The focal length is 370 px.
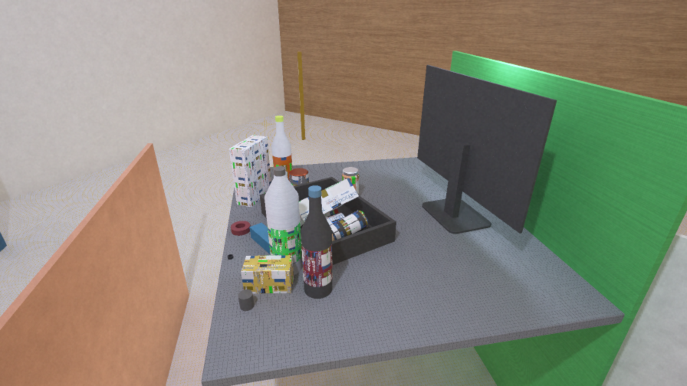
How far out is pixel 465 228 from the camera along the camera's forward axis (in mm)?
1248

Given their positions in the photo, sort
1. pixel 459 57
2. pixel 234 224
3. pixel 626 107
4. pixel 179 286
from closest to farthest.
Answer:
pixel 626 107
pixel 234 224
pixel 459 57
pixel 179 286

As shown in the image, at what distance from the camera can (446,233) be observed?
1.236 meters

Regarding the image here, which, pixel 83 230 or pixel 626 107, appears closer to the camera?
pixel 626 107

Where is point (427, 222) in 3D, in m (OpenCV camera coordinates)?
(0.295, 0.104, 1.301)

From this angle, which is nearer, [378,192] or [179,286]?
[378,192]

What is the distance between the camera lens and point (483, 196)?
3.836 ft

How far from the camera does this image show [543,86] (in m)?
1.130

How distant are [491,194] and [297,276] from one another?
631 mm

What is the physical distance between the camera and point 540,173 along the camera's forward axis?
1171 millimetres

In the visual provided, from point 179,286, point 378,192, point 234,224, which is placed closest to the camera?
point 234,224

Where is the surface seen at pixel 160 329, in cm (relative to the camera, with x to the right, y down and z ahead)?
(-74.9, 56.1, 151.6)

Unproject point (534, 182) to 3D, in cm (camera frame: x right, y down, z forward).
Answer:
(49.9, -2.7, 96.9)

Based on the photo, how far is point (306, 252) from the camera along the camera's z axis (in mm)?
904

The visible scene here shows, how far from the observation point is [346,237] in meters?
1.083

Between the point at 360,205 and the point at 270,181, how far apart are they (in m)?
0.423

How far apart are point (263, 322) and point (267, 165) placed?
724 mm

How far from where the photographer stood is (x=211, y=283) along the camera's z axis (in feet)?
6.819

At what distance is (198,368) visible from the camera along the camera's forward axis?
1.596 meters

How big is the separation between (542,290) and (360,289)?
487 mm

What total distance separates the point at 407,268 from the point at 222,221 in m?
1.918

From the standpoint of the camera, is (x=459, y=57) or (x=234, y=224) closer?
(x=234, y=224)

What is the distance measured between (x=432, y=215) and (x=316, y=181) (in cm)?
45.0
